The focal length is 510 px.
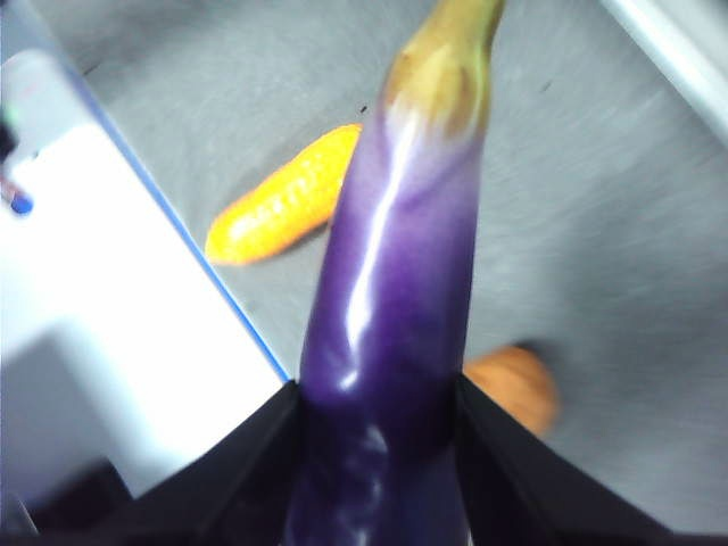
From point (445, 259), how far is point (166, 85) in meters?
0.354

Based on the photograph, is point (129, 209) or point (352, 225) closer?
point (352, 225)

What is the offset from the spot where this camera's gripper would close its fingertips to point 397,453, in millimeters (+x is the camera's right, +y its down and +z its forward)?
(4, 4, -28)

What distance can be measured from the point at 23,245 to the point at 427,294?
1.292 ft

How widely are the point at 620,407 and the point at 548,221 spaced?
0.405 ft

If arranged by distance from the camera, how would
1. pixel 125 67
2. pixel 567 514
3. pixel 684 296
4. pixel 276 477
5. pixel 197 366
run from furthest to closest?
pixel 125 67 > pixel 197 366 > pixel 684 296 > pixel 276 477 > pixel 567 514

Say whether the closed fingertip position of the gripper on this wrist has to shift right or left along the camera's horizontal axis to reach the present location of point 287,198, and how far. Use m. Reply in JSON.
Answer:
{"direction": "left", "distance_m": 0.054}

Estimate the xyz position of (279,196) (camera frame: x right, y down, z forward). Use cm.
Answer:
(-5.8, -4.7, 31.8)

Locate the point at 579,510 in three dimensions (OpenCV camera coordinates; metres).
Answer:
(0.028, 0.032, 0.069)

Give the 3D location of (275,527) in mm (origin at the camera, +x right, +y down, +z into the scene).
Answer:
(-18, 48, 97)

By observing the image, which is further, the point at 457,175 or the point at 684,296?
the point at 684,296

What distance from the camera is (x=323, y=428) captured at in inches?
3.88

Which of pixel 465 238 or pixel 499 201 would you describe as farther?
pixel 499 201

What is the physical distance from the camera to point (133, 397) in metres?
0.361

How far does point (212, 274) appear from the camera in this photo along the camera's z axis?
14.29 inches

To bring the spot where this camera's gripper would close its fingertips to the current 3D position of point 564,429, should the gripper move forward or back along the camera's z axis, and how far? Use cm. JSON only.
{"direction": "forward", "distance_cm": 19.8}

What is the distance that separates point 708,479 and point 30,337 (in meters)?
0.461

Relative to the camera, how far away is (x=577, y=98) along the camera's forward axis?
0.335 meters

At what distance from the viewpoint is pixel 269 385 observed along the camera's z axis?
1.149 feet

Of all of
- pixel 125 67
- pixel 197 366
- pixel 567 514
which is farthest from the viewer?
pixel 125 67

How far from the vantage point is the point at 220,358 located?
1.168 feet

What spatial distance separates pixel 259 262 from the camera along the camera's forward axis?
35.8 cm

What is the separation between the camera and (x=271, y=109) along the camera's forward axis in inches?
14.42

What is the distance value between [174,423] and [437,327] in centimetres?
31.3

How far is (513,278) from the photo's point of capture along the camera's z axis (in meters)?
0.332

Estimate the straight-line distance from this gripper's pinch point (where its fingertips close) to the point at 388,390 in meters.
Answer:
0.030

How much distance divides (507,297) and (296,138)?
18.2 cm
